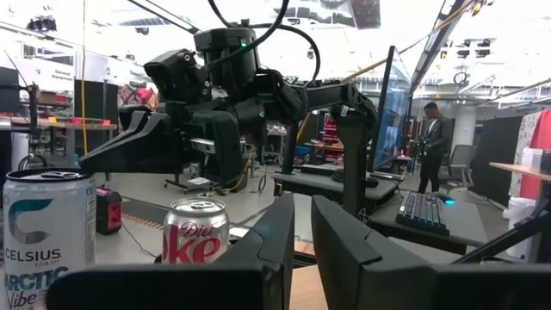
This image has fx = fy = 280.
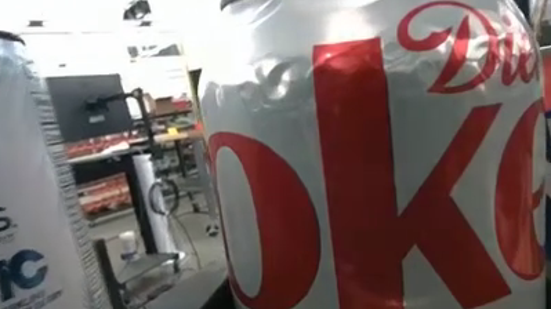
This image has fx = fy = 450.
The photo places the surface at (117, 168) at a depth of 3263 mm.
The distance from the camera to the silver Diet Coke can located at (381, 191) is 62 mm.
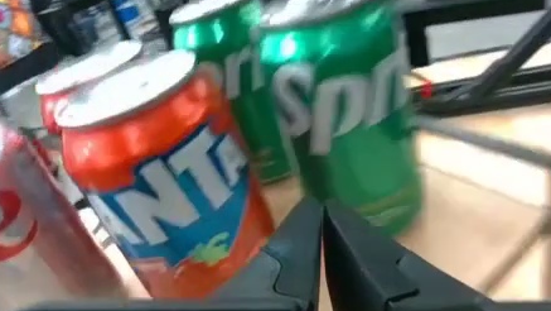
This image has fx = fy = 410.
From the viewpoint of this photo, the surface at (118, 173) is 133 mm away.
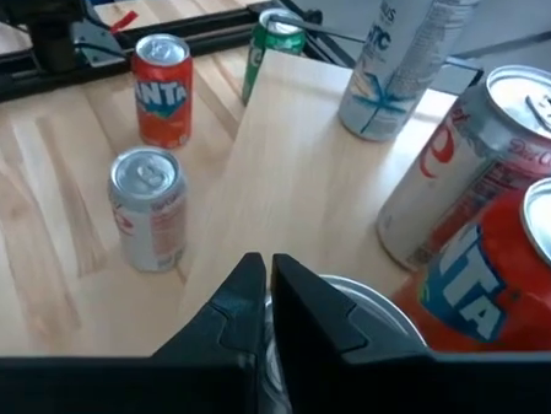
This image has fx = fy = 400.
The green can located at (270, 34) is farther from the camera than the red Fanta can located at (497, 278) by 308 mm.
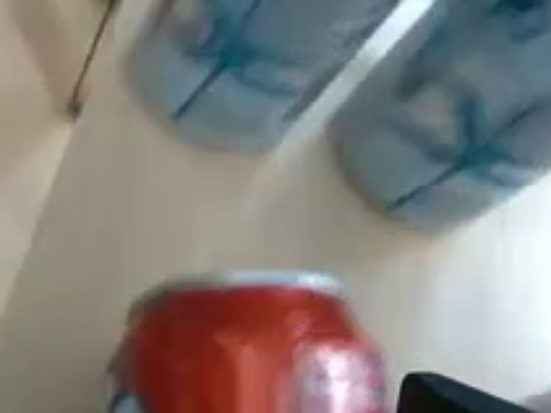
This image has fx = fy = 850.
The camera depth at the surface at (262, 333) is 183 mm.
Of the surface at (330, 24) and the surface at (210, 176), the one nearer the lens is the surface at (330, 24).
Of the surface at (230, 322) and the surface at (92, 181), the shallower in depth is the surface at (230, 322).
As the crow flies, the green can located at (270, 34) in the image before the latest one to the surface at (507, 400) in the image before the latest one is 473 mm.
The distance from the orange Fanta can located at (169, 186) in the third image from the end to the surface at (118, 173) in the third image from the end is 16 mm.
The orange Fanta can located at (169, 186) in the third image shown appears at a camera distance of 137 mm.
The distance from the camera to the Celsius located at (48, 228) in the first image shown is 193 mm.
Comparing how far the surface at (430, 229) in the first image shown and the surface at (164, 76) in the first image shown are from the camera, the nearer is the surface at (164, 76) in the first image shown.
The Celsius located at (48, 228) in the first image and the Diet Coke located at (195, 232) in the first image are 109 mm apart.
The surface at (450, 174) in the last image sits 254 mm from the camera.
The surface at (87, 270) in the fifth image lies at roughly 232 mm from the camera.
